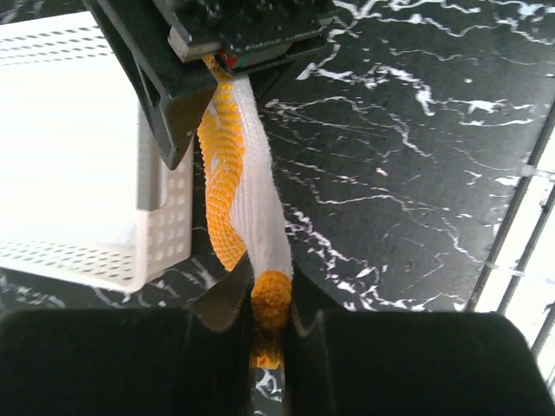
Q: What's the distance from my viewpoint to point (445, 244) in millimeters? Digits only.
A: 257
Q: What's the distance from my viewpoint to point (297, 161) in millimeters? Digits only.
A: 290
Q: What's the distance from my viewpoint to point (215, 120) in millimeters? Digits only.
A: 148
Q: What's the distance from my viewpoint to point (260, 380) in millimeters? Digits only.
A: 325
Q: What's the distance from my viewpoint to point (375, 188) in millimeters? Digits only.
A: 271
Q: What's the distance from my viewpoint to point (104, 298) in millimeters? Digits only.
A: 385
